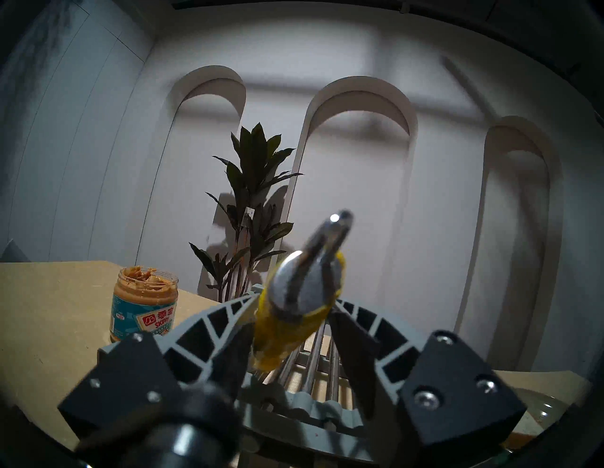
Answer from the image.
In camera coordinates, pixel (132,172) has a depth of 181 cm.
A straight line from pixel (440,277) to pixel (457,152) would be 85 cm long.
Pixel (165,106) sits 185 cm from the camera.
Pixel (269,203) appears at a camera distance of 160 cm.
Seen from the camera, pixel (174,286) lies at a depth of 27 cm.
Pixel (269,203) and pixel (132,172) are 126 cm apart.
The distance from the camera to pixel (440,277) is 140 cm.
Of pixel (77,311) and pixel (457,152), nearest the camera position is pixel (77,311).
